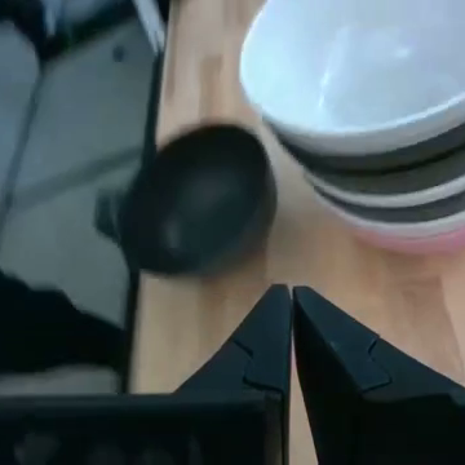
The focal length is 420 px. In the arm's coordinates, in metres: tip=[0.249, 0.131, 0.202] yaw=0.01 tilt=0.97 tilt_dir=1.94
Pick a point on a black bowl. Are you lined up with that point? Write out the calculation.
Black bowl: pixel (189, 221)
Going straight down, the gripper lands at: (425, 403)
Gap right in the picture ≈ -0.181 m
Gap up in the picture ≈ 0.171 m
Picture right, in the arm's axes = (cos(yaw), sin(yaw)) = (cos(0.01), sin(0.01)) = (1.000, 0.010)
Picture up, in the arm's axes = (-sin(yaw), cos(yaw)) = (-0.010, 1.000)
Move = gap right × picture right + gap up × picture up = -0.181 × (1.000, 0.010) + 0.171 × (-0.010, 1.000) = (-0.183, 0.169) m
Target = tip + move = (0.249, 0.131) + (-0.183, 0.169) = (0.066, 0.300) m
Length of the move = √((-0.183)² + 0.169²) = 0.249 m
Lined up (within 0.02 m)? 0.249 ≥ 0.02, so no
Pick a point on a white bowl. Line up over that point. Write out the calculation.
White bowl: pixel (372, 72)
Going straight down, the gripper lands at: (425, 403)
Gap right in the picture ≈ 0.018 m (as if seen from straight overhead; perspective puts the point's pixel left of the landing spot)
Gap up in the picture ≈ 0.189 m
Picture right, in the arm's axes = (cos(yaw), sin(yaw)) = (cos(0.01), sin(0.01)) = (1.000, 0.010)
Picture up, in the arm's axes = (-sin(yaw), cos(yaw)) = (-0.010, 1.000)
Move = gap right × picture right + gap up × picture up = 0.018 × (1.000, 0.010) + 0.189 × (-0.010, 1.000) = (0.016, 0.189) m
Target = tip + move = (0.249, 0.131) + (0.016, 0.189) = (0.265, 0.320) m
Length of the move = √(0.016² + 0.189²) = 0.190 m
Already lined up (within 0.02 m)? 0.190 ≥ 0.02, so no
